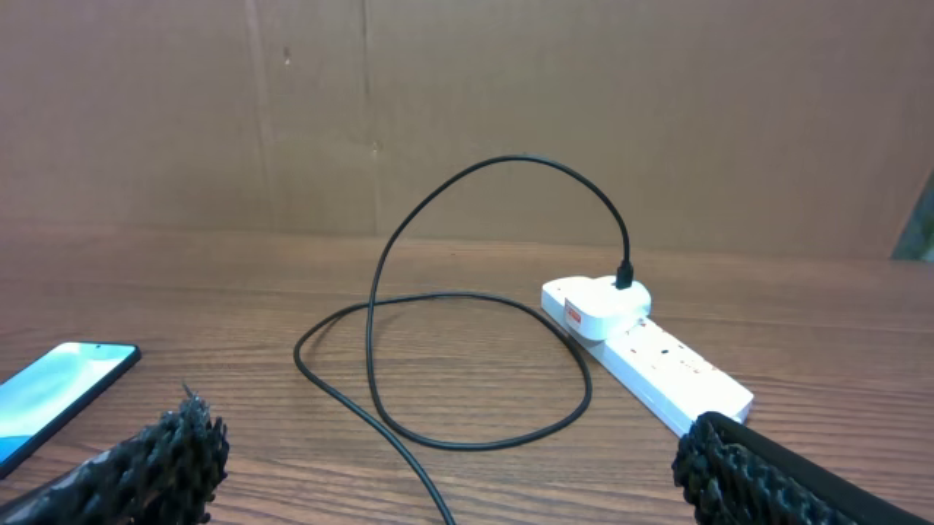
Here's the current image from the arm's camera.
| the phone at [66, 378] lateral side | Left |
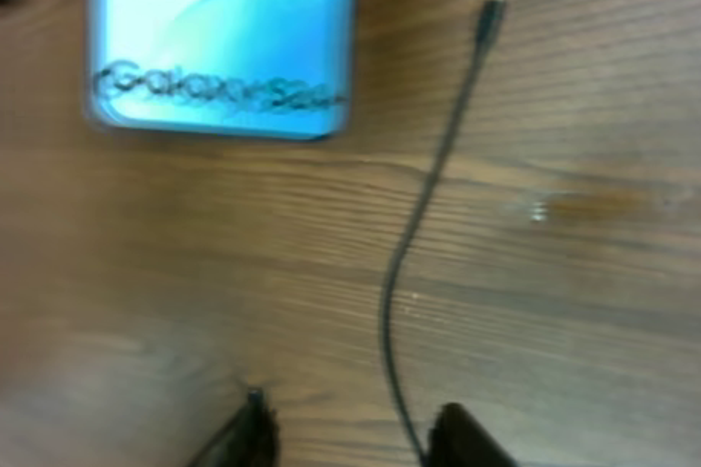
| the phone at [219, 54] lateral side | Left |
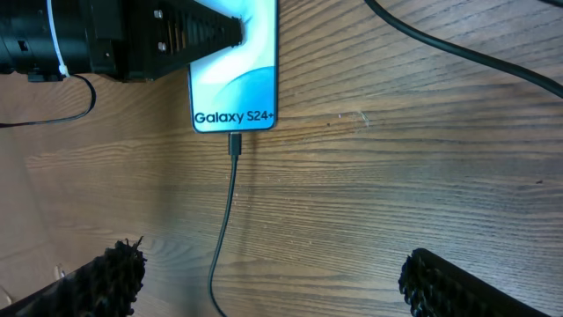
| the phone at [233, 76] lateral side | Left |
